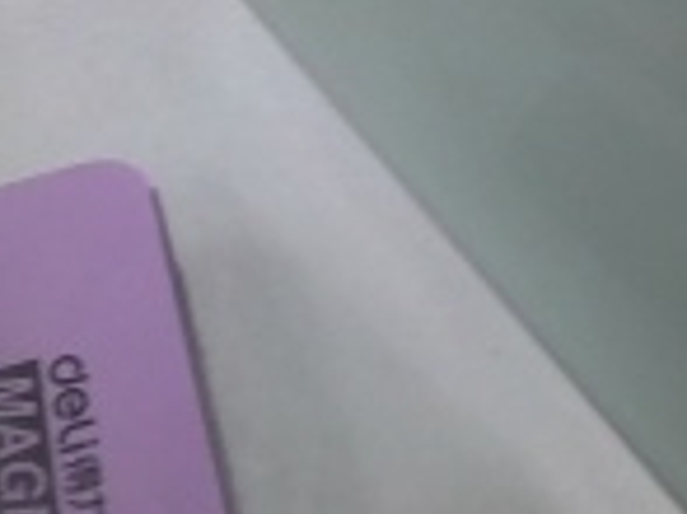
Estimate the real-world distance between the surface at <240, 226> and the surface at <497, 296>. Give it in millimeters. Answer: 48 mm
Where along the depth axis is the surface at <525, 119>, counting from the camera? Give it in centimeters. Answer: 15.7 cm
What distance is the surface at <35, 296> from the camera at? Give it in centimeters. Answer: 14.6 cm
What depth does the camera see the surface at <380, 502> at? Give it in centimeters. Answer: 15.6 cm
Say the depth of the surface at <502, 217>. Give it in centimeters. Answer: 16.6 cm
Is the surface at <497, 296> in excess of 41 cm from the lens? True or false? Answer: false
